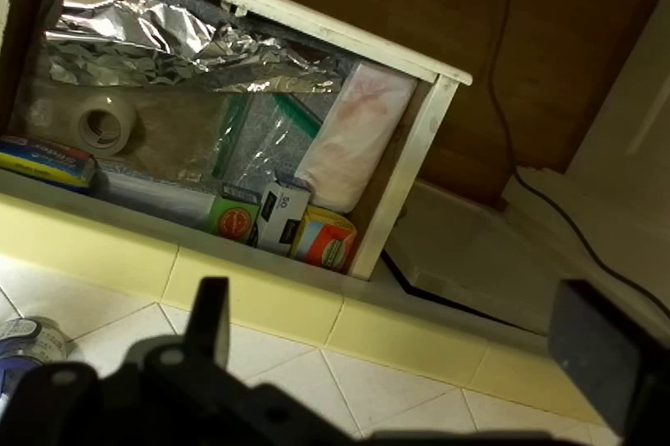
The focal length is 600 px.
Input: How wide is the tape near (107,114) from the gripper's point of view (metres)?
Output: 0.059 metres
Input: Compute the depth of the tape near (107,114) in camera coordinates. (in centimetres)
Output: 64.6 centimetres
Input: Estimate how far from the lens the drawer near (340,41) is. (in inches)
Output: 21.9 inches
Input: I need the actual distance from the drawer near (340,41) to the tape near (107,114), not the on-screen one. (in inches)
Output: 10.3 inches
